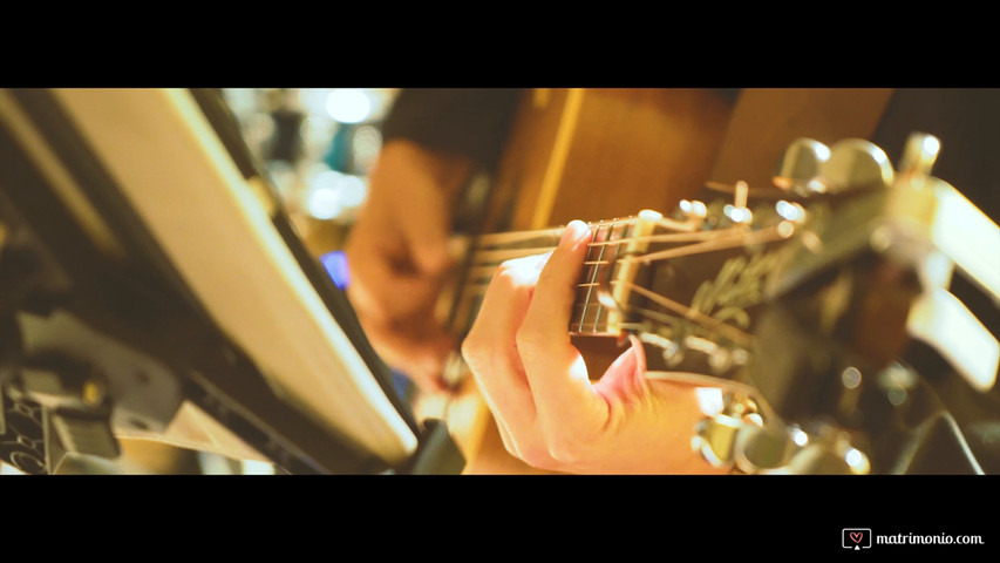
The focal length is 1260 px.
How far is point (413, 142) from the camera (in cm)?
103.0
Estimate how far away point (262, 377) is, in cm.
95.0
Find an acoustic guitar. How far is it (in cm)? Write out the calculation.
Pixel: (773, 304)
Endpoints: (454, 370), (998, 271)
Apparent size = √((998 - 454)² + (370 - 271)²) = 553 px
Real size ≈ 30.4 cm
Depth = focal length · real size / apparent size = 1260 · 30.4 / 553 = 69.3 cm
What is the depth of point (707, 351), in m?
0.743
